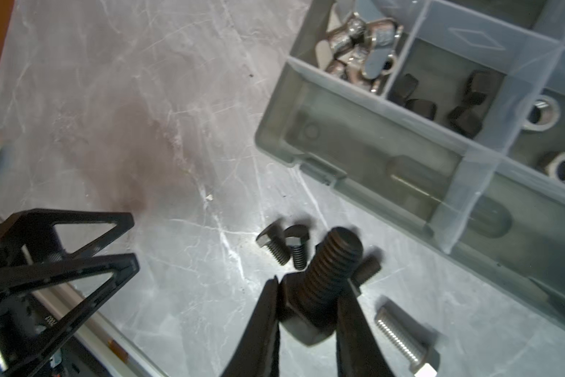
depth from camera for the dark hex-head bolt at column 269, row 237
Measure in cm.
Approximately 21.7 cm.
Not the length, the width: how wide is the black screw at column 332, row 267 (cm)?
Approximately 1.3 cm.
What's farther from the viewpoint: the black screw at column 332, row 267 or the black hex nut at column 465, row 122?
The black hex nut.
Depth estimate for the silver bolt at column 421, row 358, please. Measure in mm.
Approximately 185 mm.
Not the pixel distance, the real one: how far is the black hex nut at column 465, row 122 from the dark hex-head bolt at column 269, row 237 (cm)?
Approximately 17.7 cm.
